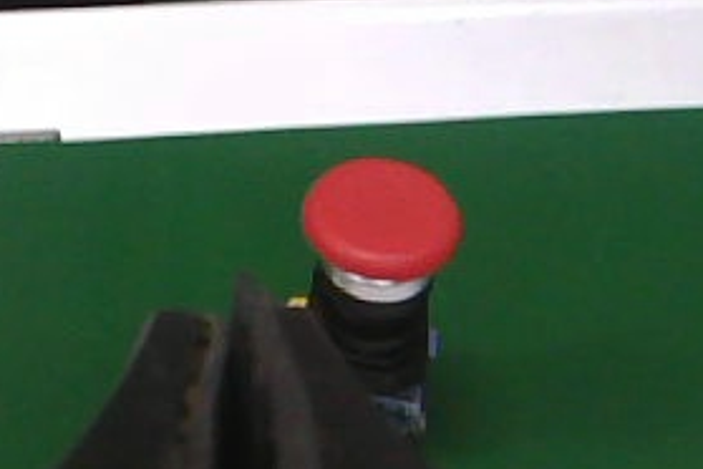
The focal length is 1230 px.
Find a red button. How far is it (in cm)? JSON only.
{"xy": [379, 213], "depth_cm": 29.2}
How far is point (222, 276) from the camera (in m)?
0.379
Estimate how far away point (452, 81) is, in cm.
55.9
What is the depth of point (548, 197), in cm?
40.6
